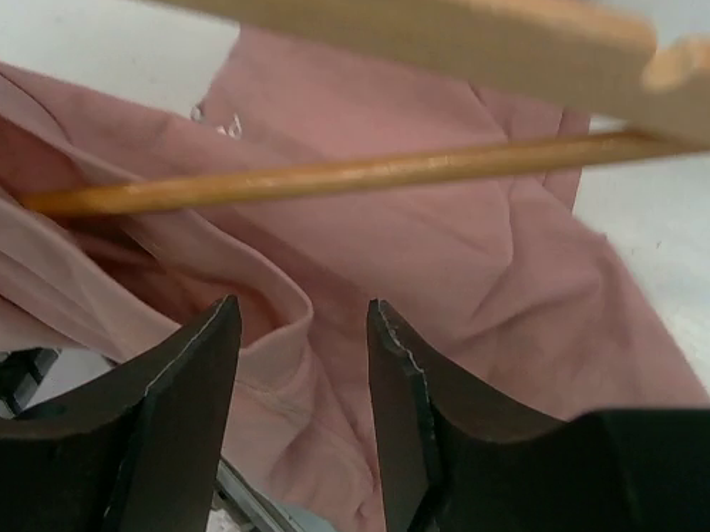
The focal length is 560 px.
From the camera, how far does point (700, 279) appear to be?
0.240 metres

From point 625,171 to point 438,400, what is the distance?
0.222 meters

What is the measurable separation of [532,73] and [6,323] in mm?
172

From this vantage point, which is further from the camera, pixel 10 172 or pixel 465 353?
pixel 465 353

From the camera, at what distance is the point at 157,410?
79 millimetres

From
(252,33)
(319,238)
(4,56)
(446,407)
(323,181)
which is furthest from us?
(4,56)

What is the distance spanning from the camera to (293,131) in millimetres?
294

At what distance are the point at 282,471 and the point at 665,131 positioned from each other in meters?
0.192

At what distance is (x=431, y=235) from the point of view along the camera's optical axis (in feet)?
0.804

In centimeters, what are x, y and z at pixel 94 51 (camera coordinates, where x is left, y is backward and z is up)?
(22.7, -46.7, 18.7)

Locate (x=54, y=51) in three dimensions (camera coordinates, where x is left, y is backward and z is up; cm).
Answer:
(27.9, -49.4, 19.9)

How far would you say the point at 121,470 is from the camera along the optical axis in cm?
6.6

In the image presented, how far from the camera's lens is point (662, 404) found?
21.4 cm

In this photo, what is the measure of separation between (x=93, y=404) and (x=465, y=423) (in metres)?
0.052

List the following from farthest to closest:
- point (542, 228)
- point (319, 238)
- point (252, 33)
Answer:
point (252, 33)
point (542, 228)
point (319, 238)

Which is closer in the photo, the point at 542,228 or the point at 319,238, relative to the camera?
the point at 319,238

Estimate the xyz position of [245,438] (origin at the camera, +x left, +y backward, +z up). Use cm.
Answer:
(4.2, -21.4, -6.7)

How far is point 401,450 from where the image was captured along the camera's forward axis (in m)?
0.087

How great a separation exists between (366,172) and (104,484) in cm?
11.5

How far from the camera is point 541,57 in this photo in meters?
0.115

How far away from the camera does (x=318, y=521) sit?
28.5 cm

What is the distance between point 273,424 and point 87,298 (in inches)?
3.45
